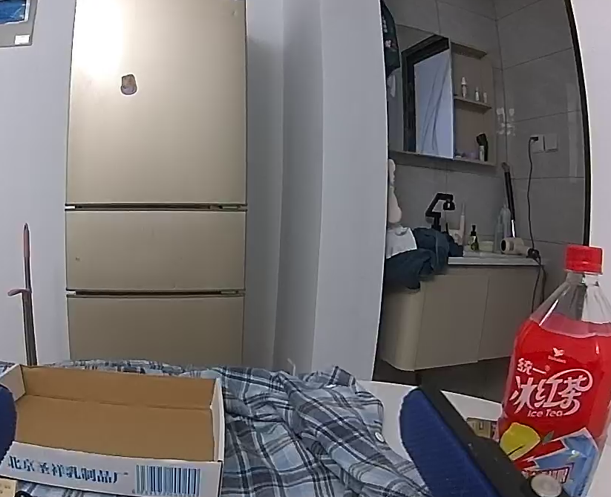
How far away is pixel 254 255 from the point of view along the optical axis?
6.121ft

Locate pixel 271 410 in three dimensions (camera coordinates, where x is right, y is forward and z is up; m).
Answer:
(-0.033, 0.488, -0.180)

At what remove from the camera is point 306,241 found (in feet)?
5.251

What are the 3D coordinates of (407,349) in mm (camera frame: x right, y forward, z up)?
(382, 1624, -362)

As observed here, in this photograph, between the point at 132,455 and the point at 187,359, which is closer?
the point at 132,455

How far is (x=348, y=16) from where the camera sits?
4.772 ft

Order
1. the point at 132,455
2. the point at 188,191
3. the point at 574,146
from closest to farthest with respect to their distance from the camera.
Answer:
the point at 132,455
the point at 188,191
the point at 574,146

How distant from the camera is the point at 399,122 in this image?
6.809 ft

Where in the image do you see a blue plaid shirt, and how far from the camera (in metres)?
[326,472], 0.369 metres

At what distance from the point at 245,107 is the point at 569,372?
119.3 centimetres

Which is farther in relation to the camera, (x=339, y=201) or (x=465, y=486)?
(x=339, y=201)

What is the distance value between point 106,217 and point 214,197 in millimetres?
314

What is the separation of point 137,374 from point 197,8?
3.770 ft

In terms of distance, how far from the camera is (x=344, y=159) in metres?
1.487

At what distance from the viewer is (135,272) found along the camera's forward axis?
48.39 inches

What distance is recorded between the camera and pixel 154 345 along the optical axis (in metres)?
1.261

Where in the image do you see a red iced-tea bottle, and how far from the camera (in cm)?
(567, 368), 26.1 cm

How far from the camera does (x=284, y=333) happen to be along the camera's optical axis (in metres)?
1.809

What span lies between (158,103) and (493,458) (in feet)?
4.258
